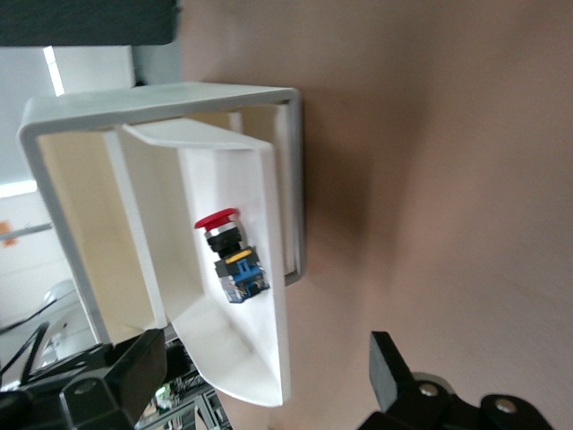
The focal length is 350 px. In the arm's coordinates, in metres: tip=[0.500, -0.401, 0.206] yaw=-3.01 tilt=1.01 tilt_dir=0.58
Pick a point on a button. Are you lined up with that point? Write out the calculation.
Button: pixel (228, 255)
Where the gripper would land, going straight down: (495, 226)
Gap right in the picture ≈ -0.124 m
Gap up in the picture ≈ -0.025 m
Picture right, in the arm's axes = (cos(yaw), sin(yaw)) = (cos(-3.01), sin(-3.01)) = (-0.991, -0.131)
Picture up, in the arm's axes = (-sin(yaw), cos(yaw)) = (0.131, -0.991)
Move = gap right · picture right + gap up · picture up = -0.124 · (-0.991, -0.131) + (-0.025) · (0.131, -0.991) = (0.120, 0.041) m
Goal = tip + move = (0.500, -0.401) + (0.120, 0.041) = (0.620, -0.360) m
Distance to move = √(0.120² + 0.041²) = 0.127 m
Lined up (within 0.02 m)? 0.127 ≥ 0.02, so no
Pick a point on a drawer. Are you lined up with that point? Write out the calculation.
Drawer: pixel (269, 359)
Where the gripper would land, going straight down: (495, 226)
Gap right in the picture ≈ -0.117 m
Gap up in the picture ≈ -0.159 m
Picture right, in the arm's axes = (cos(yaw), sin(yaw)) = (cos(-3.01), sin(-3.01)) = (-0.991, -0.131)
Picture up, in the arm's axes = (-sin(yaw), cos(yaw)) = (0.131, -0.991)
Move = gap right · picture right + gap up · picture up = -0.117 · (-0.991, -0.131) + (-0.159) · (0.131, -0.991) = (0.095, 0.173) m
Goal = tip + move = (0.500, -0.401) + (0.095, 0.173) = (0.595, -0.228) m
Distance to move = √(0.095² + 0.173²) = 0.197 m
Lined up (within 0.02 m)? 0.197 ≥ 0.02, so no
